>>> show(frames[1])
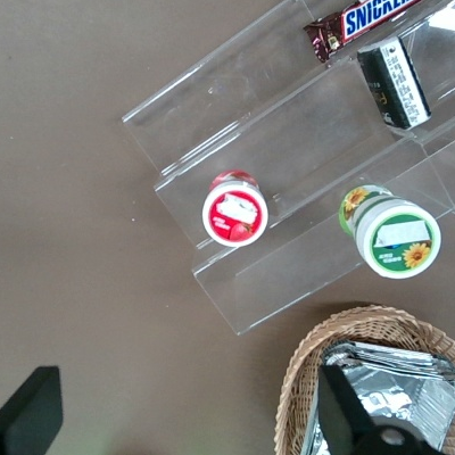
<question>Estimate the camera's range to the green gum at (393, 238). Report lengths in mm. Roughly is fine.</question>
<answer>Approx. 305 mm.</answer>
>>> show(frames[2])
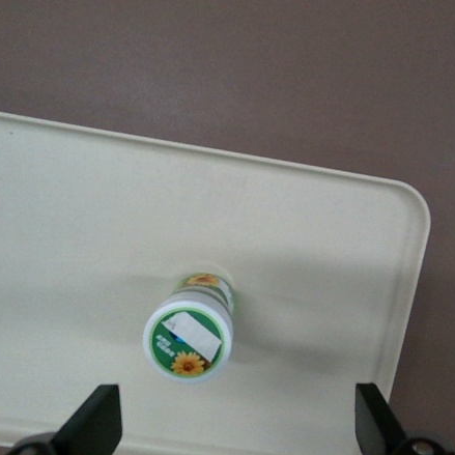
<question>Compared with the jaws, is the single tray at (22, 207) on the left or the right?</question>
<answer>Left.</answer>
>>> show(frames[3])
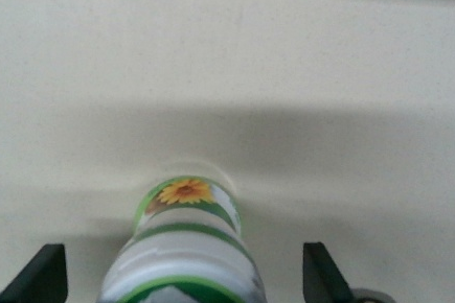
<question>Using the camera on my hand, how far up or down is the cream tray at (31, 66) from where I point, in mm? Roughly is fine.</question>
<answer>68 mm up.</answer>
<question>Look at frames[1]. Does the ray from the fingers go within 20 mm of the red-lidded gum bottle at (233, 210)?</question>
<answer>No.</answer>
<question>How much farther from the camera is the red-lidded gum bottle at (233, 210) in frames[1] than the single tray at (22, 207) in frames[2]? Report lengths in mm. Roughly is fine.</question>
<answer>59 mm.</answer>
